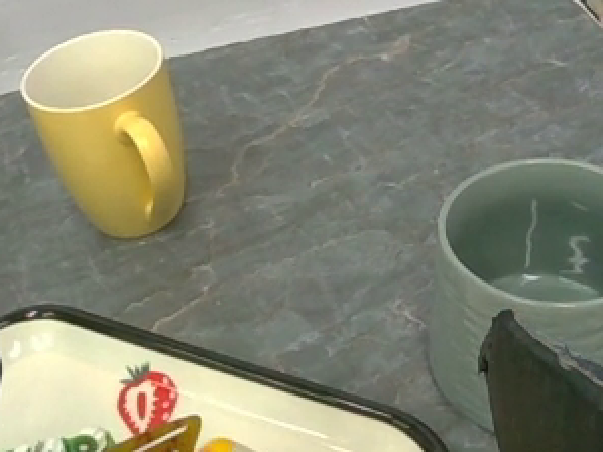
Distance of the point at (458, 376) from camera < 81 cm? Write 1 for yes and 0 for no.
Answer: 1
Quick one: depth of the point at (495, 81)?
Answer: 58.9 cm
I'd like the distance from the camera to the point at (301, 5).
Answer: 69.1 cm
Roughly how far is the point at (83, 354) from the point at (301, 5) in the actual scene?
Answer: 36.1 cm
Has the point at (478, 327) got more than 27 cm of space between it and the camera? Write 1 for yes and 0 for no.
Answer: 1
